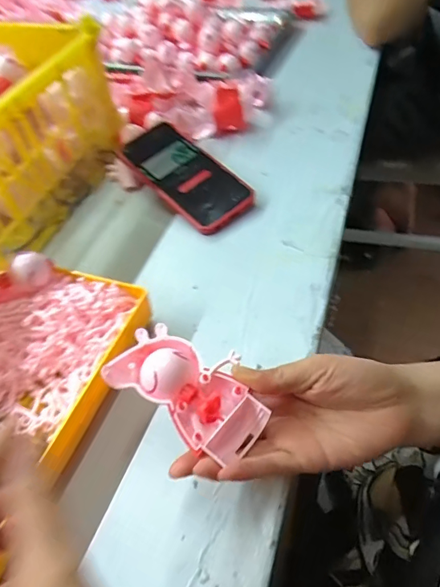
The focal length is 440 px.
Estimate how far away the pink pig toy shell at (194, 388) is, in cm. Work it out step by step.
Edge pixels: (135, 332), (261, 431)
True span across the view ≈ 10.7 cm
Span in pixels = √((261 - 135)² + (431 - 332)²) = 160 px
Depth = focal length × true span / span in pixels = 440 × 10.7 / 160 = 29.4 cm
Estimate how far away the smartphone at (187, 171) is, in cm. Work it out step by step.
Edge pixels: (136, 136), (234, 220)
True span across the view ≈ 14.5 cm
Span in pixels = √((234 - 136)² + (220 - 136)²) = 129 px
Depth = focal length × true span / span in pixels = 440 × 14.5 / 129 = 49.5 cm
